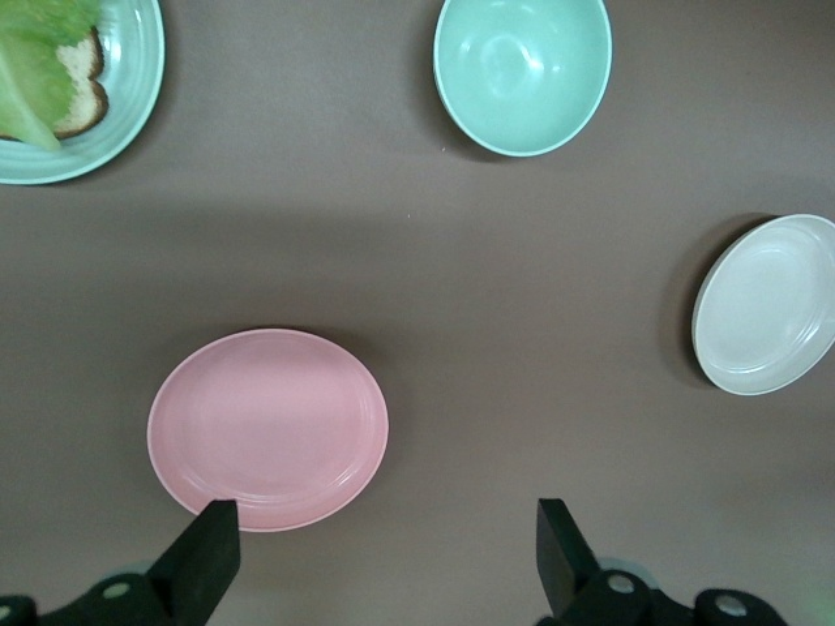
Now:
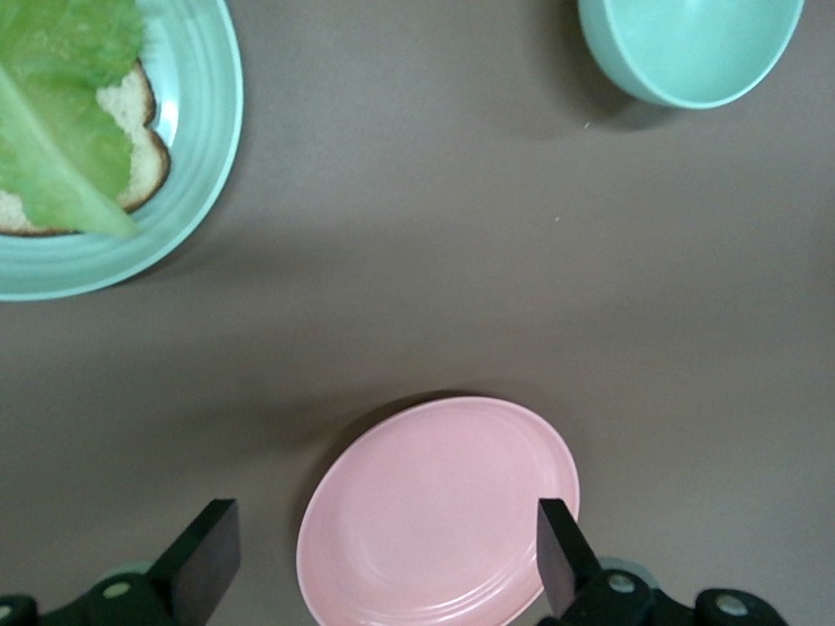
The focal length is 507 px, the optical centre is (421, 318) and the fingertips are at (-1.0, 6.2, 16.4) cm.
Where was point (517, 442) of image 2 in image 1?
[348, 383]
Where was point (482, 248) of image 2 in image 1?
[344, 225]
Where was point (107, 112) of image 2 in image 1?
[62, 63]
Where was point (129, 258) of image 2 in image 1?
[60, 168]
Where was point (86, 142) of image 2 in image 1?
[39, 81]
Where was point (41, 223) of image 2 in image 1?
out of view
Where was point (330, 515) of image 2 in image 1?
[183, 397]
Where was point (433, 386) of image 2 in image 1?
[285, 320]
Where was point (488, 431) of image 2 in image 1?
[325, 367]
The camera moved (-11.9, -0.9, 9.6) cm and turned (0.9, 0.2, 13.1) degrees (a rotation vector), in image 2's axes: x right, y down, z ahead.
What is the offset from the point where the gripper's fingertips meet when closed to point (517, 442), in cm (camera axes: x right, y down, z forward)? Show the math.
Match in image 1: (348, 383)
Lens distortion: small
With the camera's turn undone = (348, 383) rotated by (-0.9, -0.2, -13.1) degrees = (364, 406)
Parallax in x = 364 - 517 = -153 px
Pixels from centre = 364 - 421 = -57 px
Depth = (focal length · move right - pixels from centre · move ahead) / parallax = (507 · (-11.9) - (-57) · 9.6) / (-153) = (-6033.3 - (-547.2)) / (-153) = -5486.1 / (-153) = 35.9 cm
Right of the camera = (x - centre x) · depth / focal length = (517 - 421) · 35.9 / 507 = 6.8 cm
Down from the camera = (y - centre y) · depth / focal length = (442 - 318) · 35.9 / 507 = 8.8 cm
Offset = (right, down, depth) - fingertips = (6.8, 8.8, 35.9) - (-1.0, 6.2, 16.4) = (7.8, 2.6, 19.5) cm
Would closing now pinch that exact spot? no
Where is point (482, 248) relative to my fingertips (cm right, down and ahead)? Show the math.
Match in image 1: (344, 225)
Lens distortion: small
With the camera's turn undone = (344, 225) rotated by (-0.9, -0.2, -13.1) degrees = (324, 253)
Parallax in x = 324 - 482 = -158 px
Pixels from centre = 324 - 421 = -97 px
Depth = (focal length · move right - pixels from centre · move ahead) / parallax = (507 · (-11.9) - (-97) · 9.6) / (-158) = (-6033.3 - (-931.2)) / (-158) = -5102.1 / (-158) = 32.3 cm
Right of the camera = (x - centre x) · depth / focal length = (482 - 421) · 32.3 / 507 = 3.9 cm
Down from the camera = (y - centre y) · depth / focal length = (248 - 318) · 32.3 / 507 = -4.5 cm
Offset = (right, down, depth) - fingertips = (3.9, -4.5, 32.3) - (-1.0, 6.2, 16.4) = (4.9, -10.7, 15.9) cm
Would closing now pinch that exact spot? no
